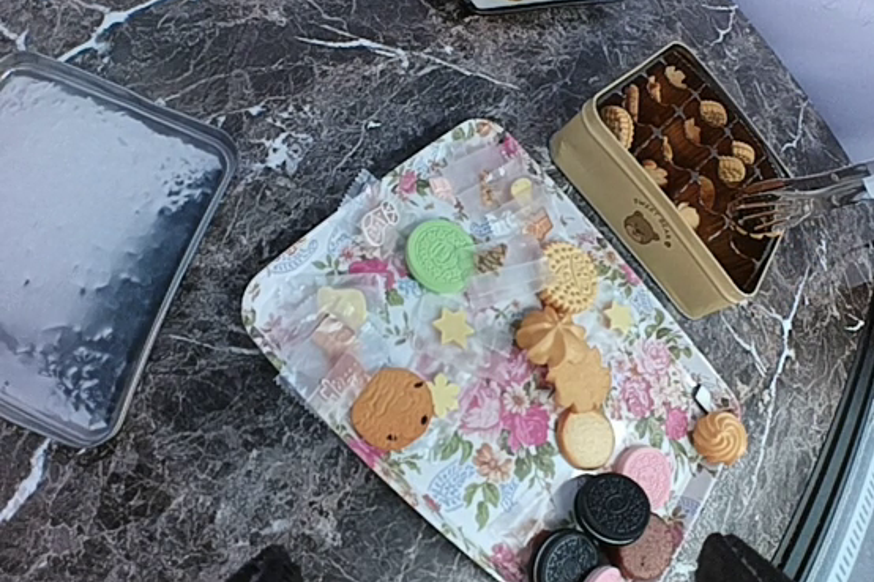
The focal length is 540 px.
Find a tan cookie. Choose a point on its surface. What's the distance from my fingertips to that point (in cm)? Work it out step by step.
Where the fingertips would meet: pixel (504, 574), depth ~ 9.2 cm
Tan cookie: pixel (395, 407), depth ~ 26.7 cm
Forward = object depth - fingertip depth = 26.7 - 9.2 = 17.5 cm
Right of the fingertips ~ -5.1 cm
Down from the fingertips ~ 0.7 cm
Straight-line distance = sqrt(forward**2 + right**2 + down**2) = sqrt(17.5**2 + (-5.1)**2 + 0.7**2) = 18.2 cm
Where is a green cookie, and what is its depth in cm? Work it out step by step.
Pixel: (439, 246)
Edges: (440, 220), (440, 292)
Size in the image = 292 - 220 = 72 px
Real size ~ 4.3 cm
Depth = focal length * real size / size in the image = 540 * 4.3 / 72 = 32.2 cm
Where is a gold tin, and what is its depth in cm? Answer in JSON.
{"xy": [702, 281], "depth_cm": 36.5}
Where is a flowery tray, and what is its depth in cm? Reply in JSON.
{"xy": [485, 475], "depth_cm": 28.6}
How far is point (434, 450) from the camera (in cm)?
27.7
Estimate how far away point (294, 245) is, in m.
0.265
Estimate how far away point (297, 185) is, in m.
0.295
